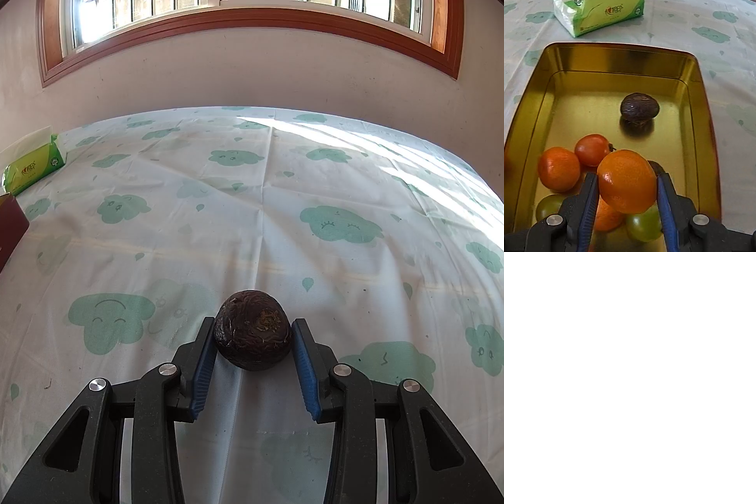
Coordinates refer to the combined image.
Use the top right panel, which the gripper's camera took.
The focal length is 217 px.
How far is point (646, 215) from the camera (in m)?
0.16
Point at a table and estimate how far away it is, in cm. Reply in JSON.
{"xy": [753, 82], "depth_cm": 28.6}
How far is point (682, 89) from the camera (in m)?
0.27
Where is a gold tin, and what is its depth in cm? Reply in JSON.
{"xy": [703, 110], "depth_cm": 20.2}
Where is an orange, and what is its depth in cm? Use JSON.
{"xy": [627, 181], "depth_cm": 10.8}
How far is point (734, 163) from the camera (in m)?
0.22
